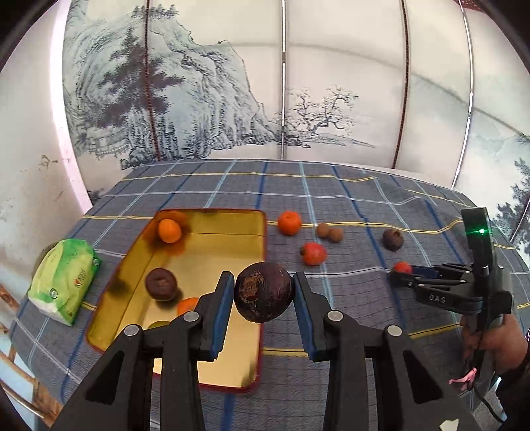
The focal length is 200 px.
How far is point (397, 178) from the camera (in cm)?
55.4
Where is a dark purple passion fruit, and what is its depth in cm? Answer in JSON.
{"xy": [264, 291], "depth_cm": 10.7}
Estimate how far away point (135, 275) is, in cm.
23.2
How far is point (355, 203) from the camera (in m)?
0.416
